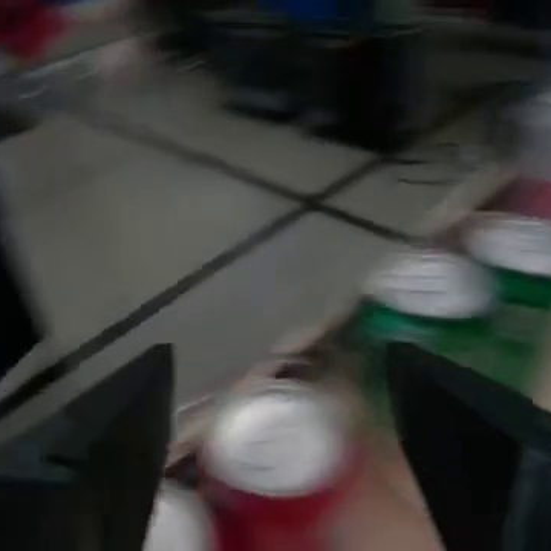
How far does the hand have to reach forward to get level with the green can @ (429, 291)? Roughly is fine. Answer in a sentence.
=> The green can @ (429, 291) lies ahead of the gripper tips, along the gripper axis, by 13 cm.
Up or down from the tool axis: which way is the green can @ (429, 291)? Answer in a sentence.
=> In the end effector's frame, pointing straight at the green can @ (429, 291) requires the gripper to move down.
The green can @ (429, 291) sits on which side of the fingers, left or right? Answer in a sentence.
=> To center on the green can @ (429, 291), the arm must translate right.
